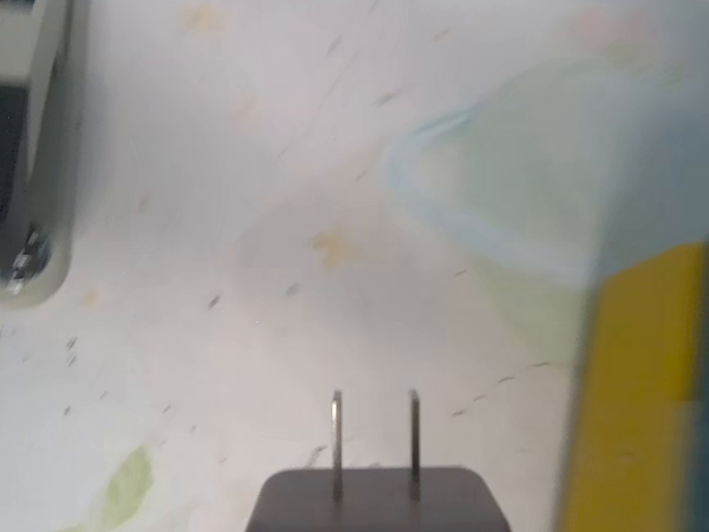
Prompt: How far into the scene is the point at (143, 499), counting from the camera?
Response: ~24.0cm

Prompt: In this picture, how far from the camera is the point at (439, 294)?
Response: ~28.7cm

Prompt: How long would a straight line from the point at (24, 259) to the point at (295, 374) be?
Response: ~12.5cm

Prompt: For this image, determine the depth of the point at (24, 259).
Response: ~24.1cm

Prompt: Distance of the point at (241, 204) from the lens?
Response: ~27.8cm

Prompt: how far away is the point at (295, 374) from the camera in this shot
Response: ~26.4cm

